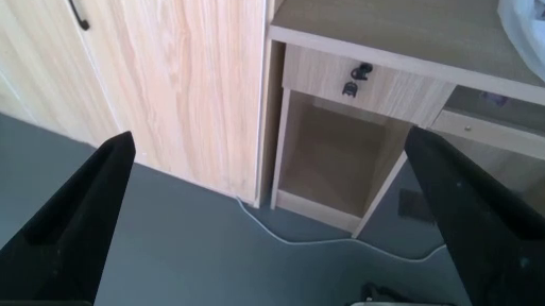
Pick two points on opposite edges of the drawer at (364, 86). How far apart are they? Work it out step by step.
Actual span ≈ 29.4 cm
Edges: (285, 66), (442, 106)
Span in pixels = √((442 - 285)² + (106 - 66)²) = 162 px
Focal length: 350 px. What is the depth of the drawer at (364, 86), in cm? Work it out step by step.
Distance = focal length × actual span / span in pixels = 350 × 29.4 / 162 = 63.5 cm
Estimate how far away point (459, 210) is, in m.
0.099
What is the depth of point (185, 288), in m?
1.031
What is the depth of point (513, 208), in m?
0.088
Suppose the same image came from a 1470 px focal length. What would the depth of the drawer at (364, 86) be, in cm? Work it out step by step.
Distance = focal length × actual span / span in pixels = 1470 × 29.4 / 162 = 266.8 cm
